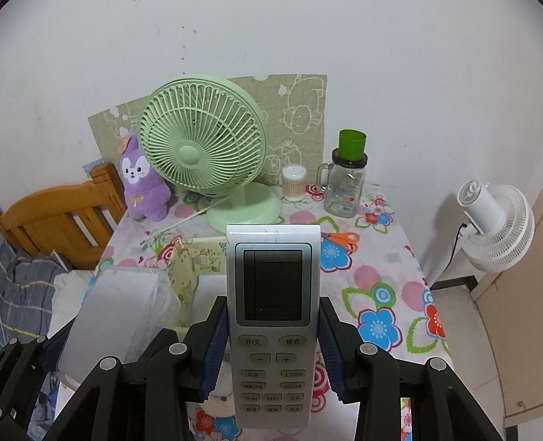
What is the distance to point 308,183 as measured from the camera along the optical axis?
622mm

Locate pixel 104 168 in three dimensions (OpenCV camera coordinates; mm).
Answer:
(-447, -150, 520)

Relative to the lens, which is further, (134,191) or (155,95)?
(134,191)

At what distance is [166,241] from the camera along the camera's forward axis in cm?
49.9

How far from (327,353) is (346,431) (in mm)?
268

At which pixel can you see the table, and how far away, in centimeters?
(384,249), 44.4 centimeters

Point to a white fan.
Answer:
(495, 228)

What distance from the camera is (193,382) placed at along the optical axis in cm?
6.1

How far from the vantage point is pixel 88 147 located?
0.51 meters

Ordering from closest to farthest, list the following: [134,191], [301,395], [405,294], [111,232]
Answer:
[301,395] → [405,294] → [134,191] → [111,232]

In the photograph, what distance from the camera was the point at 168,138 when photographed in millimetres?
313

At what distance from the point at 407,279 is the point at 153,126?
0.50 metres

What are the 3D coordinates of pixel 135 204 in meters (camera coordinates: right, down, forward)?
(-0.333, -0.046, 0.520)

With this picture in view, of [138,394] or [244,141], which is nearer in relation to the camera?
[138,394]

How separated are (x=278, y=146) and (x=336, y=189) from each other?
0.612 feet

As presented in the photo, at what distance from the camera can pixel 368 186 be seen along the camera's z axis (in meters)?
0.60

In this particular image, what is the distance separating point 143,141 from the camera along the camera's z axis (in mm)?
348

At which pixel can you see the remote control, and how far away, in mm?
[273,319], 104 mm

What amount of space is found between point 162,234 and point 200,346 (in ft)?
1.63

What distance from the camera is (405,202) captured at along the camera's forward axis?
0.67 metres
